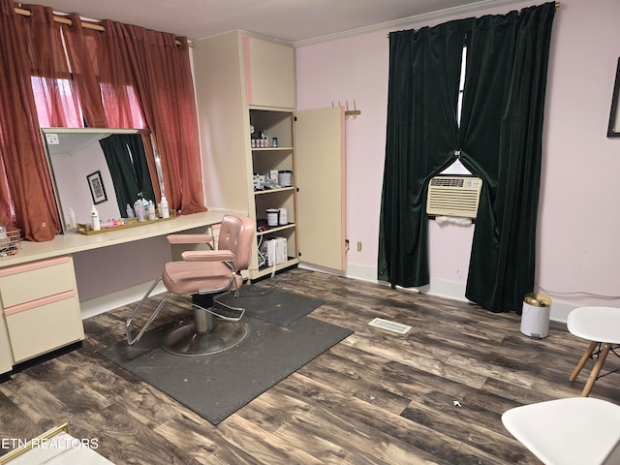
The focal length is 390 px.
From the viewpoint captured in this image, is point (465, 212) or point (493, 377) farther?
point (465, 212)

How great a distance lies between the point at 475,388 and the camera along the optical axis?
220cm

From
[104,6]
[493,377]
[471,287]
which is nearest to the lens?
[493,377]

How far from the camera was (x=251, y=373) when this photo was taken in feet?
7.77

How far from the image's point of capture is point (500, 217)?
3.07 meters

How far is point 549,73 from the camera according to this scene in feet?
9.16

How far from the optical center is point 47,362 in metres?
2.56

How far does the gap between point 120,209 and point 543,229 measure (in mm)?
3401

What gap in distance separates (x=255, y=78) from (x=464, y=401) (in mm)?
3054

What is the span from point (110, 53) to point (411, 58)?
2.44m

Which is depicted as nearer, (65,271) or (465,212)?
(65,271)

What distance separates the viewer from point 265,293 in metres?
3.69

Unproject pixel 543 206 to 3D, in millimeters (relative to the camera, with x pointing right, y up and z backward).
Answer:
(1757, 193, -2947)

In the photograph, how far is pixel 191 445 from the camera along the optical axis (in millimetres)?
1830

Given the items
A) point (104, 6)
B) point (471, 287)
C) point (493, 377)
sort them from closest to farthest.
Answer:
point (493, 377), point (104, 6), point (471, 287)

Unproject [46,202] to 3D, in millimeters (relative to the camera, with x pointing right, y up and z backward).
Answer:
(-1928, 217, -2877)

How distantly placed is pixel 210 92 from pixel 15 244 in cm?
211

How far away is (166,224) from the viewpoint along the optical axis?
11.0 ft

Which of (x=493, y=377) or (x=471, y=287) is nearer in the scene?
(x=493, y=377)

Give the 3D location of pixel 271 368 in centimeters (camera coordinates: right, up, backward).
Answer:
(-24, -84, -241)

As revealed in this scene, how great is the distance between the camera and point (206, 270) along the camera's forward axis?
2.78 metres

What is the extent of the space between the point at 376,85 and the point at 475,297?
2061 millimetres

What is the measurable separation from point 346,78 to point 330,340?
2451mm
